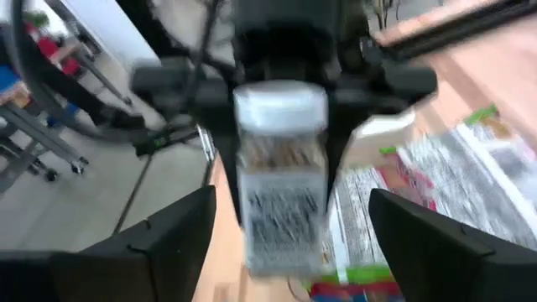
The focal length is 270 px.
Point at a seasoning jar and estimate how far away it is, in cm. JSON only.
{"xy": [280, 106], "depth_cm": 11.4}
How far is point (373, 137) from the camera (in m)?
0.392
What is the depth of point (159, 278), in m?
0.063
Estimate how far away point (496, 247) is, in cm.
6.2
